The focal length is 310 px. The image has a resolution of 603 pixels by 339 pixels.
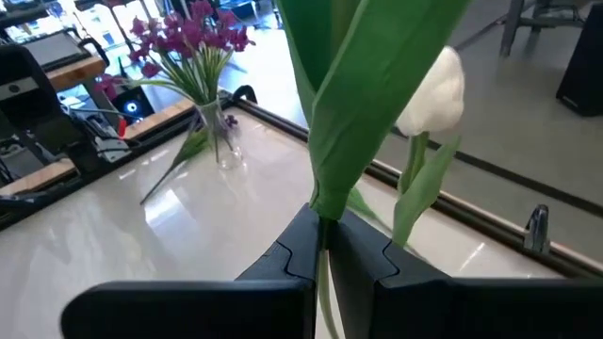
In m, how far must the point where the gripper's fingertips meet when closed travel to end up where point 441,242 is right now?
0.360

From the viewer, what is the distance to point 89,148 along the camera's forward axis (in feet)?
1.980

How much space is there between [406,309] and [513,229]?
0.437 m

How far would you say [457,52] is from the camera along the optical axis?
2.622m

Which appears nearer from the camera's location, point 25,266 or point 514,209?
point 25,266

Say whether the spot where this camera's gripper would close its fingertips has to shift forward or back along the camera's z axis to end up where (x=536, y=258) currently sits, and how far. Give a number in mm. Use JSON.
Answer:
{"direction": "forward", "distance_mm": 261}

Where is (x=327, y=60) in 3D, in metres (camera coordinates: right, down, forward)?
(0.007, -0.027, 0.078)

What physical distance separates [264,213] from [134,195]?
269 mm

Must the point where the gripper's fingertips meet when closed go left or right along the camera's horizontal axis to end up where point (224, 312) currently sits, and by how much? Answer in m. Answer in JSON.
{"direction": "left", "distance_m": 0.019}

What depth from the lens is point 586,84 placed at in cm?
172.8

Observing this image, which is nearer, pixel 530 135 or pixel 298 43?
pixel 298 43

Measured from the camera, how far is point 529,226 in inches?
14.99

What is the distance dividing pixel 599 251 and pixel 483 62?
1.737 meters

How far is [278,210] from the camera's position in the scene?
494 millimetres

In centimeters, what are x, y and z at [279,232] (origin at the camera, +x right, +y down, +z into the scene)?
(-3.1, 9.8, 46.2)

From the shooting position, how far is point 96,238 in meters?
0.506

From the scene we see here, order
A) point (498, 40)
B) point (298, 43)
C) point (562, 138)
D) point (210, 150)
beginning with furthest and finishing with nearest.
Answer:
point (498, 40) > point (562, 138) > point (210, 150) > point (298, 43)

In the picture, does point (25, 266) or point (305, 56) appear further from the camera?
point (25, 266)

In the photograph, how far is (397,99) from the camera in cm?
6.8

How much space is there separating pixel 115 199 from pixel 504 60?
2853 millimetres

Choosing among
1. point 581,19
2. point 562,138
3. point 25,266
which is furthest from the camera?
point 581,19

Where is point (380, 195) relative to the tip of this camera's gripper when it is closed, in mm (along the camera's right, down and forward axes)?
(118, 26, 376)

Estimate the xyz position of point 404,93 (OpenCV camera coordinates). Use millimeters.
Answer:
(23, -16, 68)

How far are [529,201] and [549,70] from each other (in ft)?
4.575

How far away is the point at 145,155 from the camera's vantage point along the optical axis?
66.7 centimetres

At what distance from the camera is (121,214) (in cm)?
54.1

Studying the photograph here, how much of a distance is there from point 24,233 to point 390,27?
0.720 m
